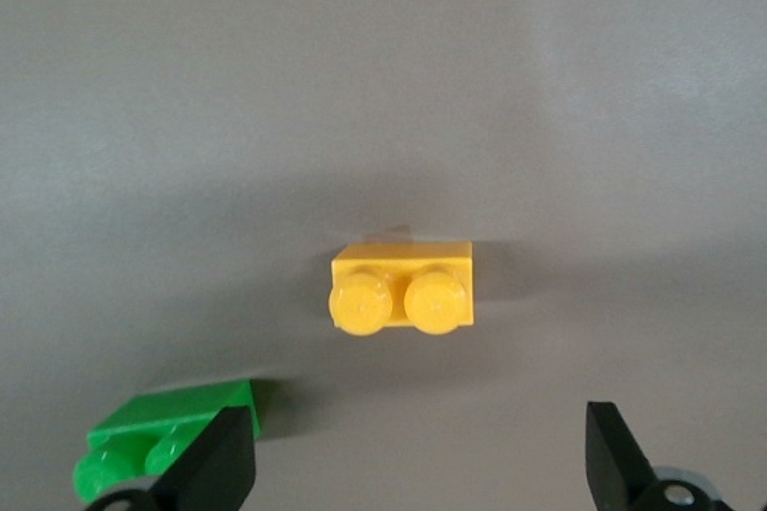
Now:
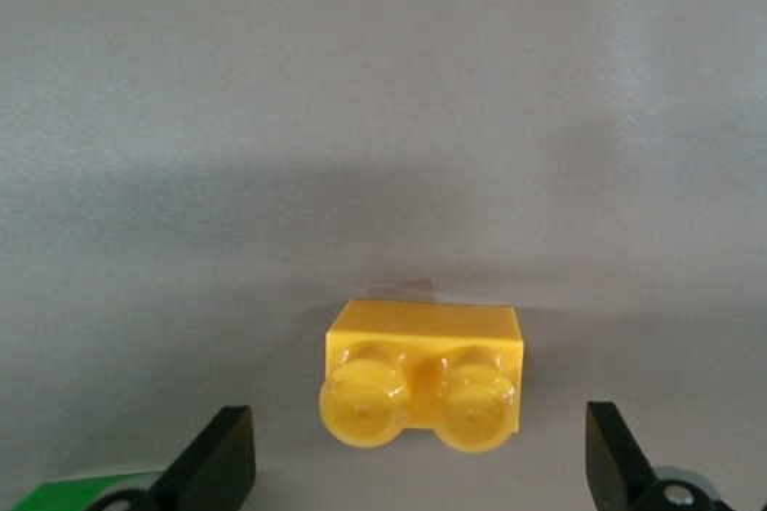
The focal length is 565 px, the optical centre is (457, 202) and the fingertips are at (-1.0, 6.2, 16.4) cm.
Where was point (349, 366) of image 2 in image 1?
[348, 280]
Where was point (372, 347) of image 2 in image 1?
[364, 269]
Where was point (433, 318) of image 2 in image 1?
[409, 250]
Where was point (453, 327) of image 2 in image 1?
[423, 253]
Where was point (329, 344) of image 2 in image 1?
[334, 268]
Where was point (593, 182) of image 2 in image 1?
[523, 143]
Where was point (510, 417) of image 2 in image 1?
[464, 310]
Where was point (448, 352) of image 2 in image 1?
[418, 268]
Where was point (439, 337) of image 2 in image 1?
[411, 259]
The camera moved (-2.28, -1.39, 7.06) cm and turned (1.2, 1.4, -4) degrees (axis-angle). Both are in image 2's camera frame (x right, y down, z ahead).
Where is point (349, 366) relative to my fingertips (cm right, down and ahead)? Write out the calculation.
In image 1: (348, 280)
Lens distortion: small
With the camera's turn undone = (348, 280) rotated by (-1.2, -1.4, 4) degrees = (328, 284)
Shift in y = 284 − 366 = -82 px
Pixels from centre = 284 − 202 = 82 px
Depth = (focal length × move down − pixels from centre × move ahead) / shift = (565 × (-1.39) − 82 × 7.06) / (-82) = (-785.35 − 578.92) / (-82) = -1364.27 / (-82) = 16.6 cm
Right of the camera = (x − centre x) × depth / focal length = (349 − 457) × 16.6 / 565 = -3.2 cm
Down from the camera = (y − centre y) × depth / focal length = (366 − 202) × 16.6 / 565 = 4.8 cm
Offset = (right, down, depth) − fingertips = (-3.2, 4.8, 16.6) − (-1.0, 6.2, 16.4) = (-2.2, -1.4, 0.2) cm
Would closing now pinch that exact spot? maybe
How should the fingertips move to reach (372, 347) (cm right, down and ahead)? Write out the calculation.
In image 1: (364, 269)
Lens distortion: small
With the camera's turn undone = (364, 269) rotated by (-1.2, -1.4, 4) degrees = (345, 274)
Shift in y = 274 − 347 = -73 px
Pixels from centre = 274 − 202 = 72 px
Depth = (focal length × move down − pixels from centre × move ahead) / shift = (565 × (-1.39) − 72 × 7.06) / (-73) = (-785.35 − 508.32) / (-73) = -1293.67 / (-73) = 17.7 cm
Right of the camera = (x − centre x) × depth / focal length = (372 − 457) × 17.7 / 565 = -2.7 cm
Down from the camera = (y − centre y) × depth / focal length = (347 − 202) × 17.7 / 565 = 4.5 cm
Offset = (right, down, depth) − fingertips = (-2.7, 4.5, 17.7) − (-1.0, 6.2, 16.4) = (-1.7, -1.7, 1.3) cm
Would closing now pinch that exact spot? maybe
